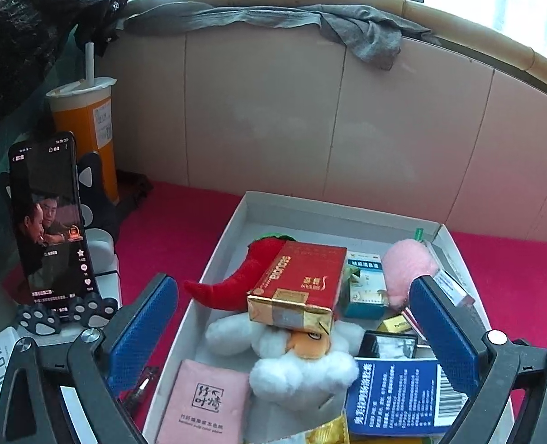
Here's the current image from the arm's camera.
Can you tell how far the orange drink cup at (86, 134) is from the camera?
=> 244 mm.
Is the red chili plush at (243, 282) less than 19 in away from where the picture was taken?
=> Yes.
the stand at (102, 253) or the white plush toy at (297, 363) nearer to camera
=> The white plush toy.
